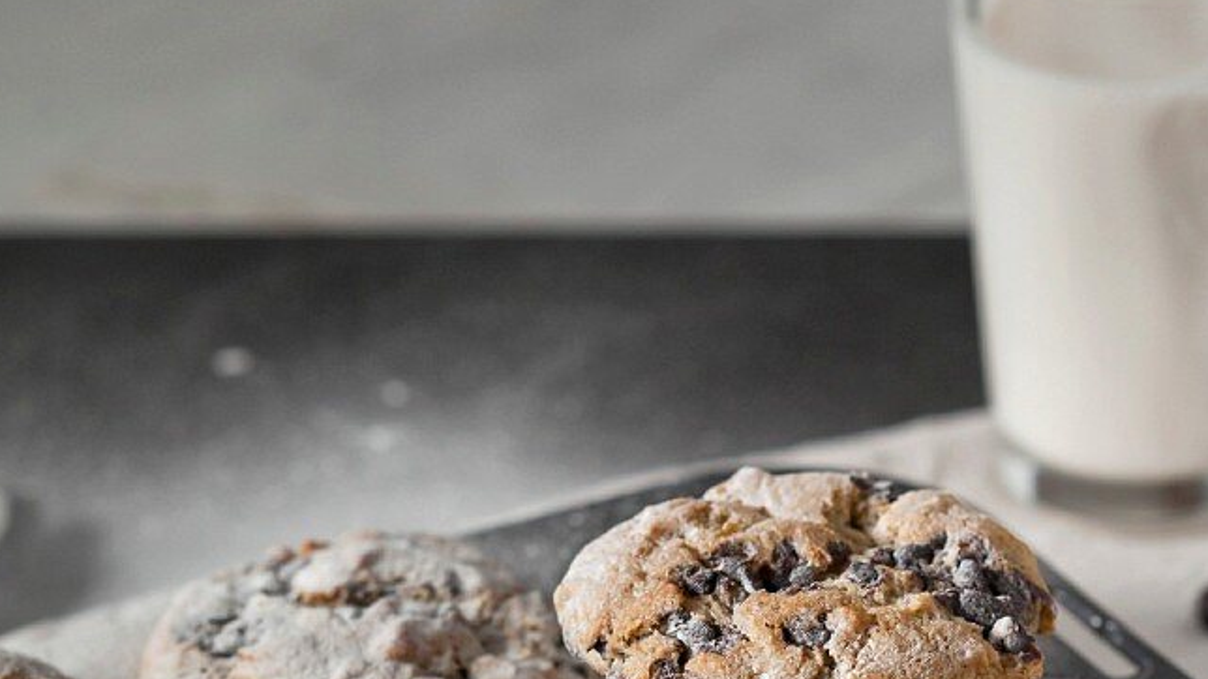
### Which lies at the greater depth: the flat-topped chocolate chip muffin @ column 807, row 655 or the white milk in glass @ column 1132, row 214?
The white milk in glass lies farther out.

